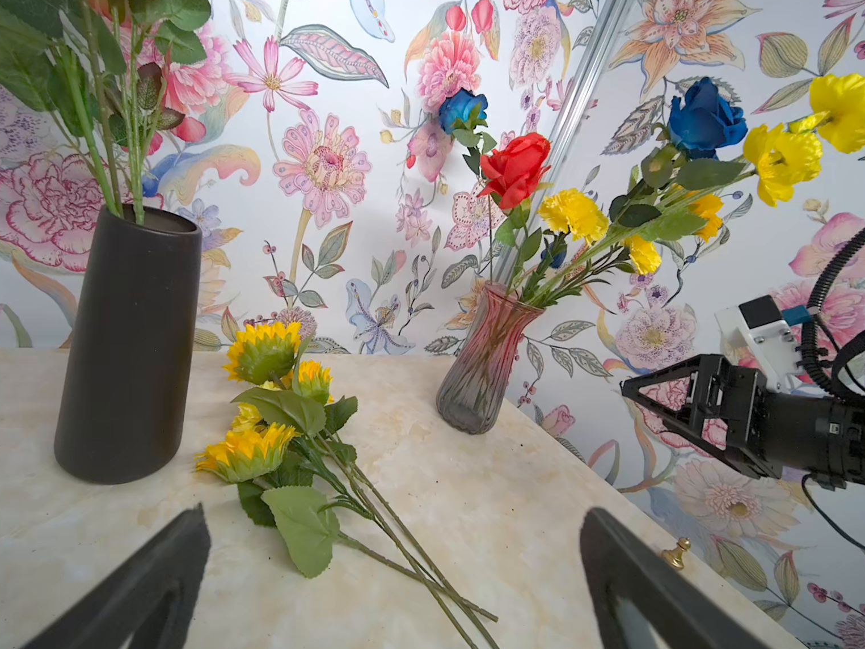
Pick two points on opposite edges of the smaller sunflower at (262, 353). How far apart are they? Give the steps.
Physical size ≈ 7.8 cm
Edges: (228, 353), (296, 353)
Apparent size = 296 − 228 = 68 px
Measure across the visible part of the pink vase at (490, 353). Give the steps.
Physical size ≈ 20.9 cm
Edges: (457, 428), (515, 299)
Apparent size = √((515 − 457)² + (428 − 299)²) = 141 px
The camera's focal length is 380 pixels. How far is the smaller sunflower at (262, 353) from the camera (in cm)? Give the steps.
Depth = focal length × physical size / apparent size = 380 × 7.8 / 68 = 43.6 cm
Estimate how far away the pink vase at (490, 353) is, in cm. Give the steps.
Depth = focal length × physical size / apparent size = 380 × 20.9 / 141 = 56.3 cm
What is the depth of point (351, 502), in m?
0.374
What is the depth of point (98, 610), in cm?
6.4
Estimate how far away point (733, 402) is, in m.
0.317
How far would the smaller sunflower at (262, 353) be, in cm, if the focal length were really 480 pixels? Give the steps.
Depth = focal length × physical size / apparent size = 480 × 7.8 / 68 = 55.1 cm
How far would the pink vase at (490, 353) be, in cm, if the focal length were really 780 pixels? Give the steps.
Depth = focal length × physical size / apparent size = 780 × 20.9 / 141 = 115.6 cm
